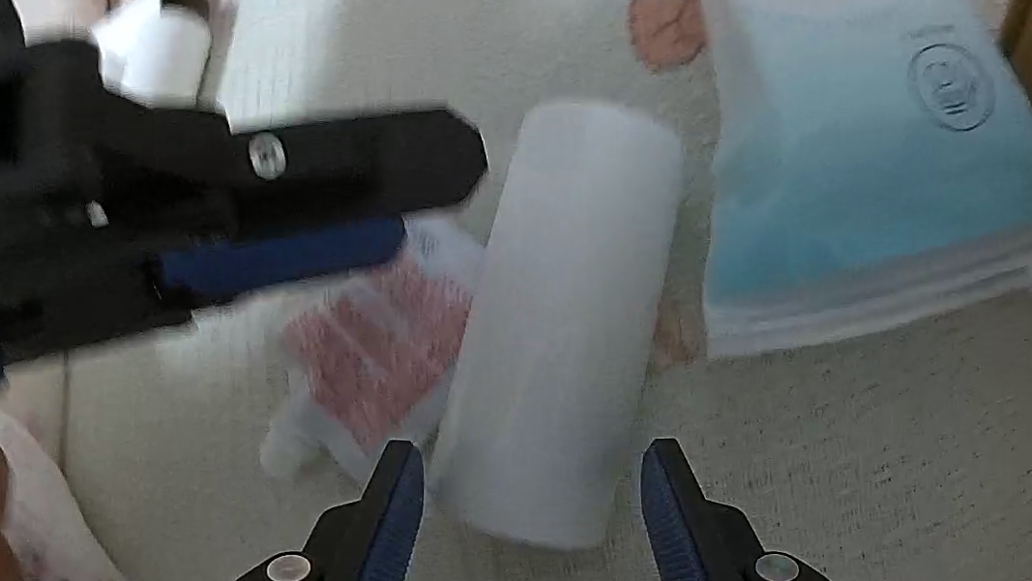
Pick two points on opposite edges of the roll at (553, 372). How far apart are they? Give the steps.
Real size: about 10.9 cm
Endpoints: (512, 539), (620, 107)
Apparent size = sqrt((620 - 512)^2 + (539 - 107)^2) = 445 px
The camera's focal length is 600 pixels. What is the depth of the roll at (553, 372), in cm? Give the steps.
Distance from the camera = focal length * real size / apparent size = 600 * 10.9 / 445 = 14.7 cm
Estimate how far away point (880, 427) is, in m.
0.14
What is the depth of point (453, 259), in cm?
18.3
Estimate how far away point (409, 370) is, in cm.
18.7
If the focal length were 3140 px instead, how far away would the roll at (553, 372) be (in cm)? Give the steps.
Distance from the camera = focal length * real size / apparent size = 3140 * 10.9 / 445 = 76.9 cm
